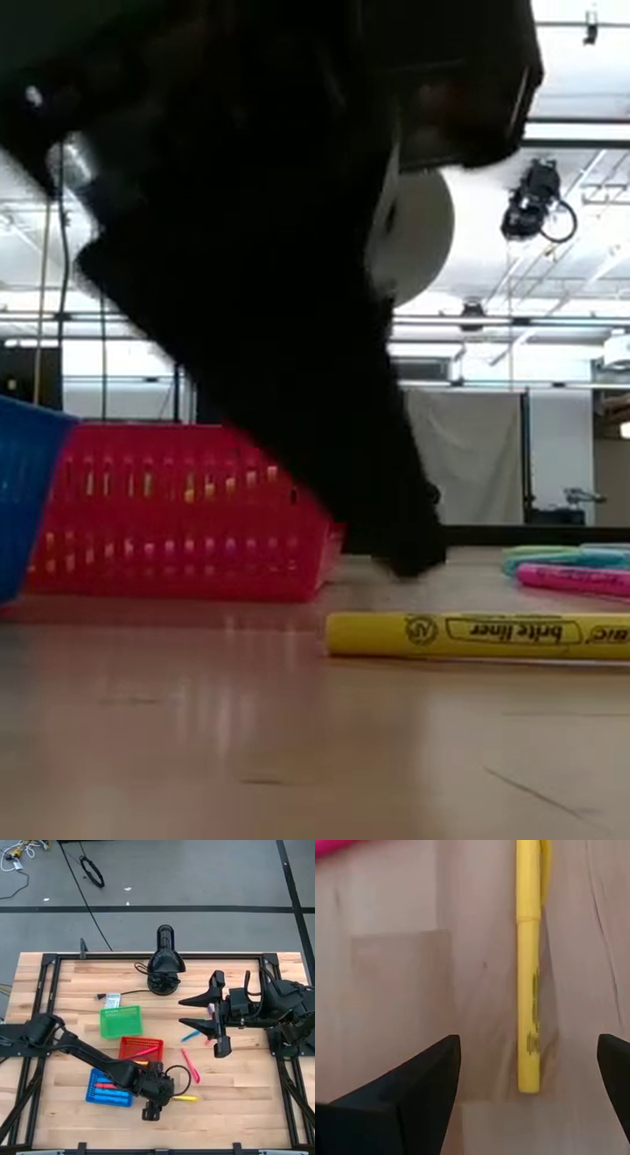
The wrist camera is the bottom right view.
The gripper is lined up with the slim yellow plastic marker at <528, 979> once it moves 0.0 inches to the left and 0.8 inches up.
Measured along the approach axis, the fingertips are short of the slim yellow plastic marker at <528, 979> by 1.0 inches.
